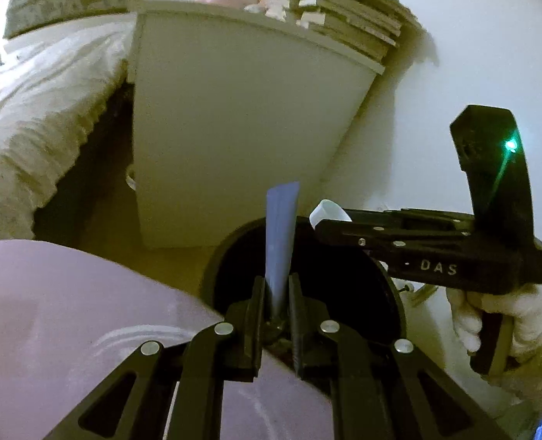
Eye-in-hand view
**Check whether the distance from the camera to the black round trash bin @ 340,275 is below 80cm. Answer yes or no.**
Yes.

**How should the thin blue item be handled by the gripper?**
Grip it gently but firmly so that it neither slips nor creases.

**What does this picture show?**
A gripper's black fingers and a thin blue item are seen in front of a round black bin, with a white cabinet behind and a second black gripper held by a gloved hand on the right.

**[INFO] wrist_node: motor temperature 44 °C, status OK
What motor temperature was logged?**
44 °C

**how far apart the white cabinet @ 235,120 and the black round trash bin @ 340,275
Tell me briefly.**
I get 40.8cm.

